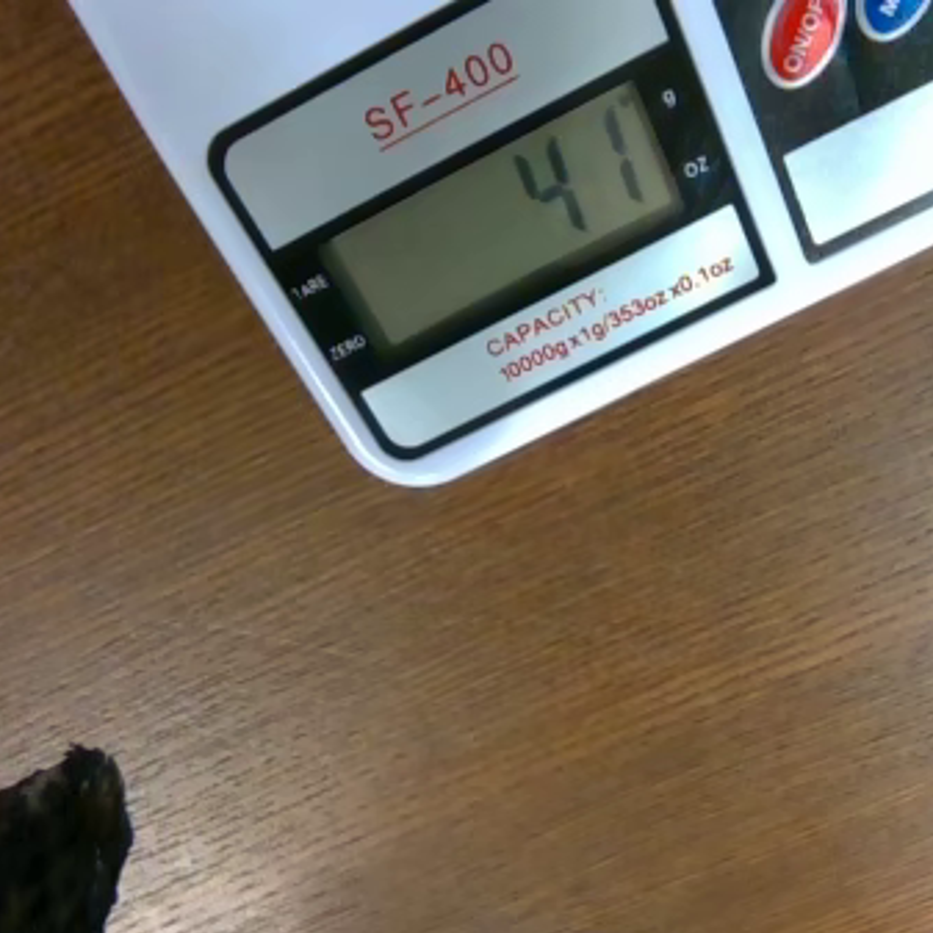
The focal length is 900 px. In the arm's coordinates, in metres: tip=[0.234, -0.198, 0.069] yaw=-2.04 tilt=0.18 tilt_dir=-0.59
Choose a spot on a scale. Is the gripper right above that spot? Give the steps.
Scale: pixel (527, 192)
Where the gripper would land: (553, 562)
Error right in the picture ≈ -0.005 m
Error up in the picture ≈ 0.066 m
Picture right, in the arm's axes = (cos(yaw), sin(yaw)) = (cos(-2.04), sin(-2.04)) = (-0.452, -0.892)
Picture up, in the arm's axes = (-sin(yaw), cos(yaw)) = (0.892, -0.452)
Move = error right × picture right + error up × picture up = -0.005 × (-0.452, -0.892) + 0.066 × (0.892, -0.452) = (0.061, -0.025) m
Goal = tip + move = (0.234, -0.198) + (0.061, -0.025) = (0.295, -0.223) m
Length of the move = √(0.061² + (-0.025)²) = 0.066 m
Lined up (within 0.02 m)? 0.066 ≥ 0.02, so no
